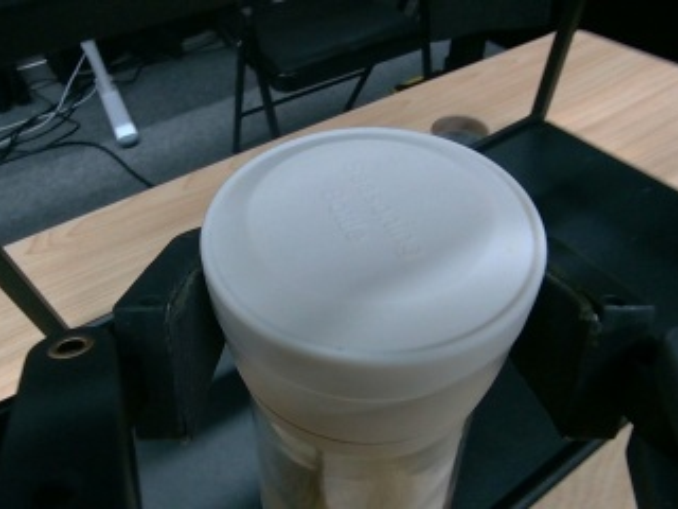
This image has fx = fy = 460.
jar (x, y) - (373, 319)
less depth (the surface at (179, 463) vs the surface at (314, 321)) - the surface at (314, 321)
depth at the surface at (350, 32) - 1144 mm
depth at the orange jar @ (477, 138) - orange jar not found
